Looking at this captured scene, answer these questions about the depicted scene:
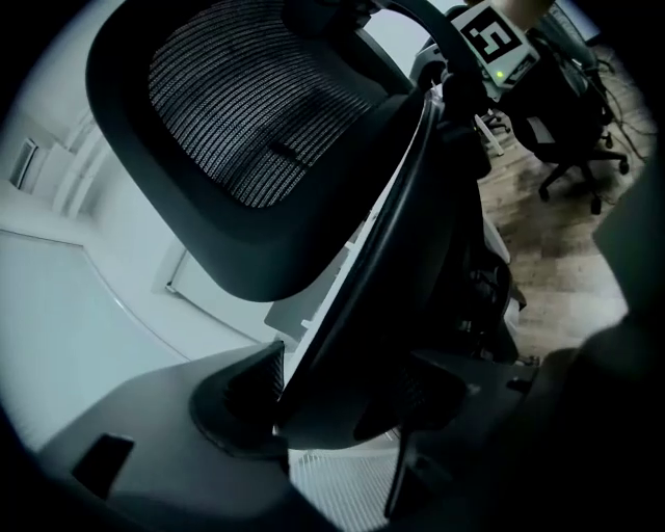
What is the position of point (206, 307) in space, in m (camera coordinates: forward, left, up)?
(0.942, 0.920, -0.302)

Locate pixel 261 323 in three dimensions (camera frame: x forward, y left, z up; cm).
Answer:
(104.6, 51.9, -42.3)

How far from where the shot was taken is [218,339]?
82.2 cm

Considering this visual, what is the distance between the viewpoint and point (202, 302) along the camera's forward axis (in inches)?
36.80

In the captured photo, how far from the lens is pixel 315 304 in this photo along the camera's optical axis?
36.82 inches

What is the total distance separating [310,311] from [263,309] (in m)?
0.385

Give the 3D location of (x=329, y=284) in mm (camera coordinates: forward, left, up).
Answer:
(973, 18, -116)

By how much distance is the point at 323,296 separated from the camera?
3.140 feet

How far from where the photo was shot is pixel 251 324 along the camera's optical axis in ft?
3.373

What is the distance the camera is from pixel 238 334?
39.85 inches

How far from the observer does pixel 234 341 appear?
2.990 ft

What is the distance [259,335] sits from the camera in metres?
1.039

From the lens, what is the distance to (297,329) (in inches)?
35.32
